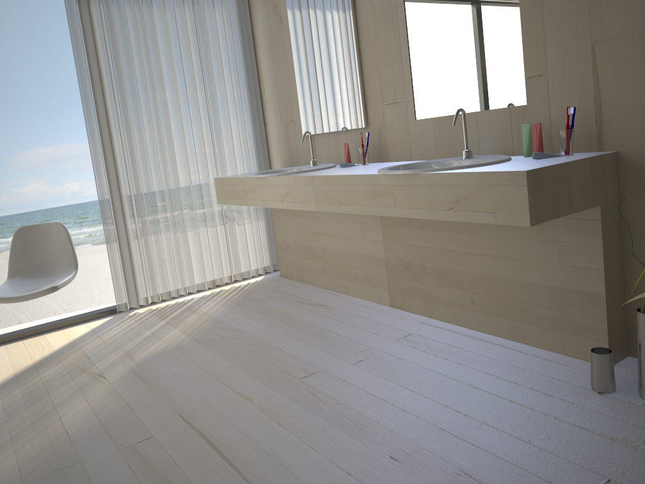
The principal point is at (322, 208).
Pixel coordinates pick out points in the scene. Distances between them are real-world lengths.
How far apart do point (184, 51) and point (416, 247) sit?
2052 millimetres

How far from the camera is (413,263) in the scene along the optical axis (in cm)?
281

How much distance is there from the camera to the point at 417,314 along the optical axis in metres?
2.85

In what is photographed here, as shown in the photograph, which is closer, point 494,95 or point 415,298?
point 494,95

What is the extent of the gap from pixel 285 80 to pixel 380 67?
39.1 inches

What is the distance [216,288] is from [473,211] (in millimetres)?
2409

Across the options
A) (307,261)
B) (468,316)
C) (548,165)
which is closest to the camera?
(548,165)

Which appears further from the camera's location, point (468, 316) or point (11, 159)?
point (11, 159)

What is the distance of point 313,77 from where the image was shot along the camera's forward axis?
3.45 meters

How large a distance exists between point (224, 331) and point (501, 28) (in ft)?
6.54

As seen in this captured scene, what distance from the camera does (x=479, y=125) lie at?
8.17 feet

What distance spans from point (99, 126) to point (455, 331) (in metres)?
2.40

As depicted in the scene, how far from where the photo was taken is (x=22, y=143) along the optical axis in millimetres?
12234

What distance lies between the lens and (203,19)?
146 inches

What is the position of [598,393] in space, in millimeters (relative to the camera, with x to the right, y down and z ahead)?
(920, 616, 1857)

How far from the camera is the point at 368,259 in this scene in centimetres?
312

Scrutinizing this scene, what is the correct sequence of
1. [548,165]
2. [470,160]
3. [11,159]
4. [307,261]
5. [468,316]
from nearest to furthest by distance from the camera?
[548,165] < [470,160] < [468,316] < [307,261] < [11,159]

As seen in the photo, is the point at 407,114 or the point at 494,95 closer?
the point at 494,95

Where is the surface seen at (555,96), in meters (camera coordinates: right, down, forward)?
(0.91, -0.44, 2.17)

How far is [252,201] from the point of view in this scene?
10.8 feet

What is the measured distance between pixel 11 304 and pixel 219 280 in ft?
34.6

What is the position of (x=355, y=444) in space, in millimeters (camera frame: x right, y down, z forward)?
(103, 732, 1729)

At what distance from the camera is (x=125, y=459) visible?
1.81m
